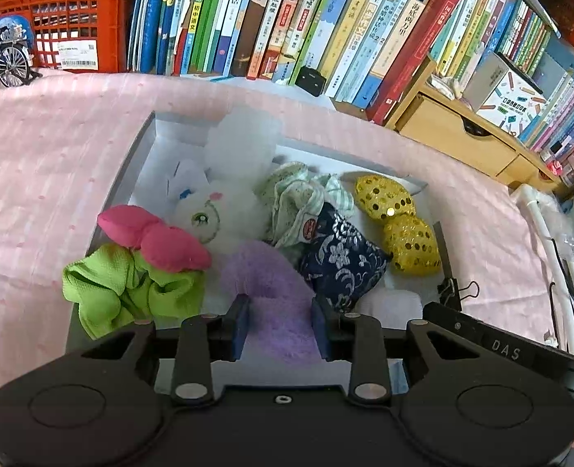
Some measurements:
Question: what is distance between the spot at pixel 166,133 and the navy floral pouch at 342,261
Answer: approximately 0.190 m

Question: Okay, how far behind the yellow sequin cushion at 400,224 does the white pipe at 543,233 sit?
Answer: approximately 0.130 m

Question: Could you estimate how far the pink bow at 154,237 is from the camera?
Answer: approximately 0.153 m

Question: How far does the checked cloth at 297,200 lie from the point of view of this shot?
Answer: approximately 0.210 m

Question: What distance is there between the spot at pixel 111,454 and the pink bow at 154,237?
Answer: approximately 0.129 m

